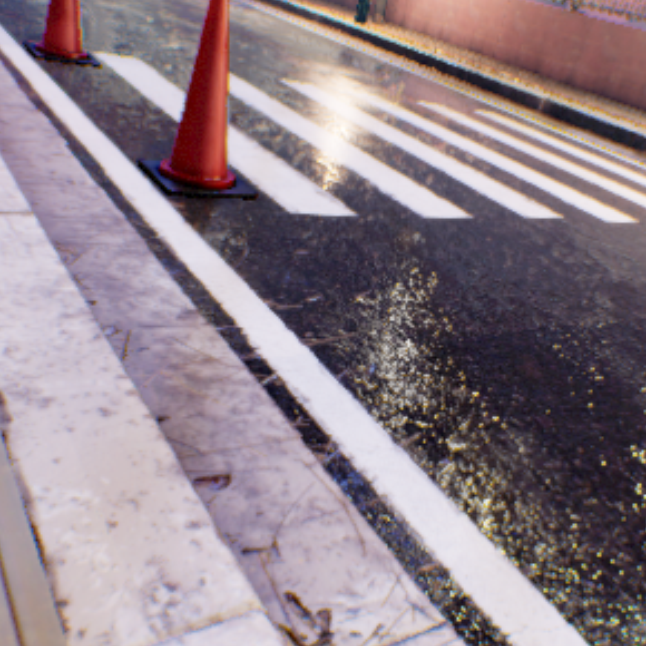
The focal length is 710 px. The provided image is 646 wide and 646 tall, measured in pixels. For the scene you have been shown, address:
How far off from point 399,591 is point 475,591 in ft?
0.51

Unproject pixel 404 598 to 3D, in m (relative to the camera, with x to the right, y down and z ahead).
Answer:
(0.15, 0.49, 1.25)

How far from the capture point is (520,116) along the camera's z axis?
25.6 feet

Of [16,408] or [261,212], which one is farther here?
[261,212]

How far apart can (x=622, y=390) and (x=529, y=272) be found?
0.96m

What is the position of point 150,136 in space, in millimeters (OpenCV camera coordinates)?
(-833, -925, 3695)

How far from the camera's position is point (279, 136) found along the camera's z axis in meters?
4.31

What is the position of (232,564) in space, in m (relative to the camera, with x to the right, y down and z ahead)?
(-0.12, 0.33, 0.99)

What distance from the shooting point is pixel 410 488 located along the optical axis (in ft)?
5.08

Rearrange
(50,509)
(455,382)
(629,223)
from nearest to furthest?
(50,509), (455,382), (629,223)

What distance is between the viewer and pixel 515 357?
2.24 metres

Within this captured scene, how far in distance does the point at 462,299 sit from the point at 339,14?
1242 cm

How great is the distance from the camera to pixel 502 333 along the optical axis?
7.85ft

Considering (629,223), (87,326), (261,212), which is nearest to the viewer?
(87,326)

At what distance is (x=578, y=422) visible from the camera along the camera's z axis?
6.37 ft

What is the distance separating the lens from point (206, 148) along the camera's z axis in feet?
9.95

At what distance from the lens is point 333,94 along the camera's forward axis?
6.20 metres

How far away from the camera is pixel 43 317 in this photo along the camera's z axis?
4.90 feet

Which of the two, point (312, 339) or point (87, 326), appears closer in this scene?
point (87, 326)

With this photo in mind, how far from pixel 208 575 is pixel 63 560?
0.18 meters

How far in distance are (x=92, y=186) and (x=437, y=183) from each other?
2029 mm

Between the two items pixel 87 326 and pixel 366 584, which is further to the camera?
pixel 87 326

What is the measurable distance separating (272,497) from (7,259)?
82 cm
